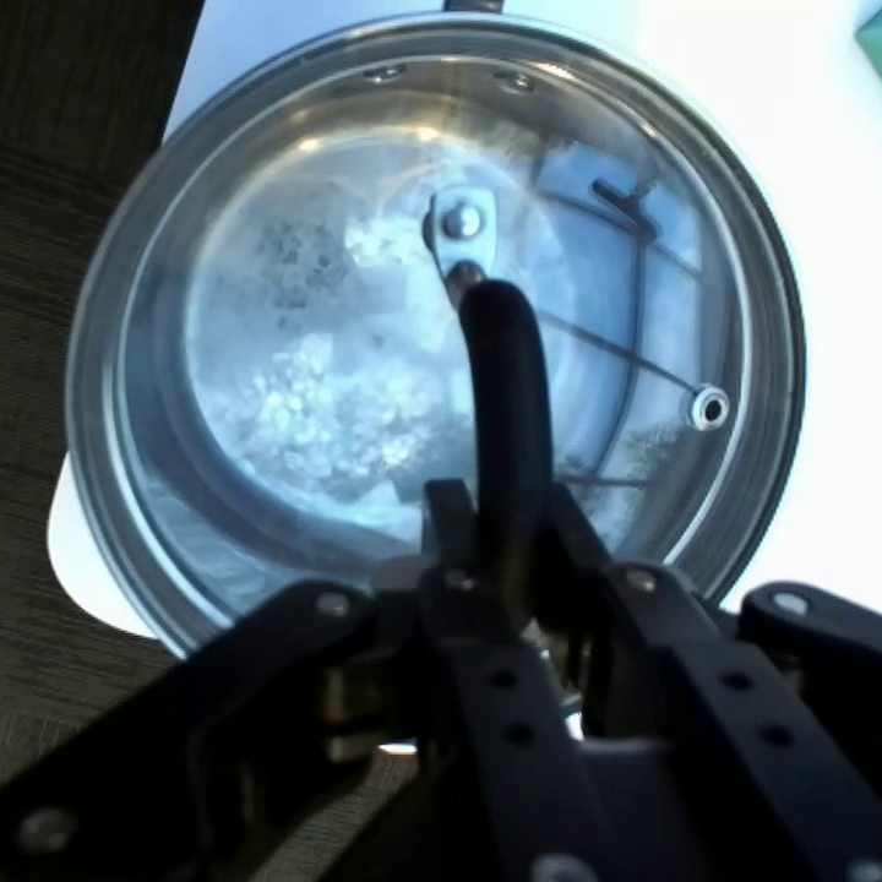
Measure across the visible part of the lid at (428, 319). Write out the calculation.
Actual span ≈ 16.9 cm
Endpoints: (69, 359), (790, 280)
Span in pixels = √((790 − 69)² + (359 − 280)²) = 725 px
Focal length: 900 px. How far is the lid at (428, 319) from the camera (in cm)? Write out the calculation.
Depth = focal length × actual span / span in pixels = 900 × 16.9 / 725 = 21.0 cm
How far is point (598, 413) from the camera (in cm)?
22.4
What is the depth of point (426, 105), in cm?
21.1
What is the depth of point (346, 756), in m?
0.122
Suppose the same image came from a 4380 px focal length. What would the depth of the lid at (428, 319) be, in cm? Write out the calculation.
Depth = focal length × actual span / span in pixels = 4380 × 16.9 / 725 = 102.1 cm
